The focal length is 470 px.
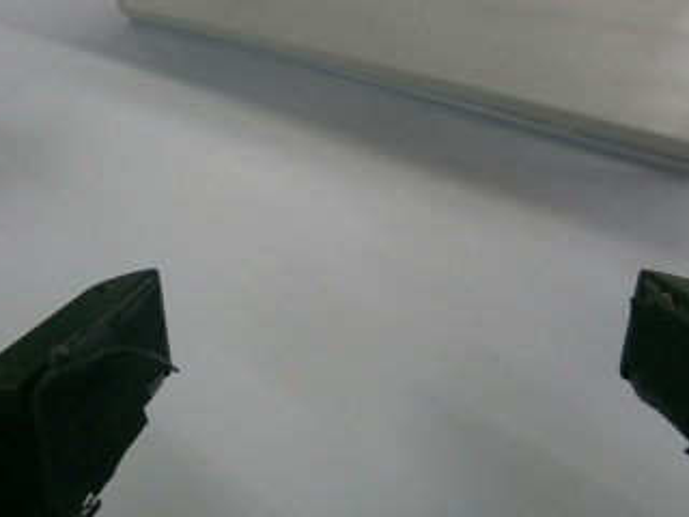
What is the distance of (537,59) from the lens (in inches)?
8.66

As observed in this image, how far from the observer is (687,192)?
18.3 cm

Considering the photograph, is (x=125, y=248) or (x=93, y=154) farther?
(x=93, y=154)

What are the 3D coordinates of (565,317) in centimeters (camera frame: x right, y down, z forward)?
(7.9, 2.1, 16.6)

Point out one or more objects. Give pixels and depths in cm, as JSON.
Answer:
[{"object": "rack", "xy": [498, 65], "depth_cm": 22.3}]

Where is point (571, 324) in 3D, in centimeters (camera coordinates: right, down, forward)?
(8.1, 2.3, 16.4)

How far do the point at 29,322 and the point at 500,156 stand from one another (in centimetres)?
23.0

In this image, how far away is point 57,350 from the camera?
6.2 cm

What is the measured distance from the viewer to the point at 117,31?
14.16 inches

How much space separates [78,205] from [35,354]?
0.223 meters

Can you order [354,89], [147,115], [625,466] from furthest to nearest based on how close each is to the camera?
[147,115] > [354,89] > [625,466]

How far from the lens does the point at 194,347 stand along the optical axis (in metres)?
0.191

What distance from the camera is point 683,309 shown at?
0.248 feet

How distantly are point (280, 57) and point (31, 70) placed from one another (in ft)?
0.680

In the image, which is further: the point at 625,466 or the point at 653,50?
the point at 653,50

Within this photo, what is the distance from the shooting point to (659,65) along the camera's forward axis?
0.203m

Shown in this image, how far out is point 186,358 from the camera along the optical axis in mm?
189

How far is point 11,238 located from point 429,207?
22.1 centimetres
